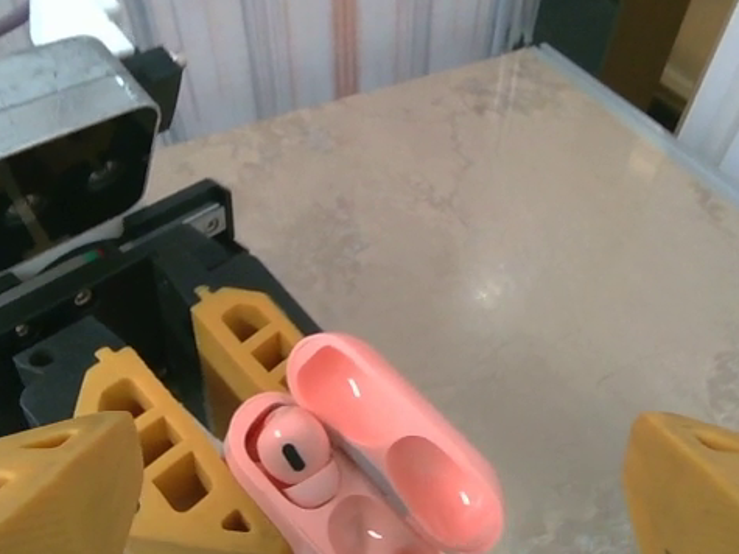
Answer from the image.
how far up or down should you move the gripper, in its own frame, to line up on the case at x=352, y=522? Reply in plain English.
The gripper's vertical error to the case at x=352, y=522, expressed in its own frame, is 48 millimetres down.
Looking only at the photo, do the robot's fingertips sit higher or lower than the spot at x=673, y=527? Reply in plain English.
In the photo, the robot's fingertips appear higher than the spot at x=673, y=527.
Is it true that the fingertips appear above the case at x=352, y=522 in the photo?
Yes.
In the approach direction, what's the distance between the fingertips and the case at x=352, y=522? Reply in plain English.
The case at x=352, y=522 lies ahead of the gripper tips, along the gripper axis, by 22 millimetres.
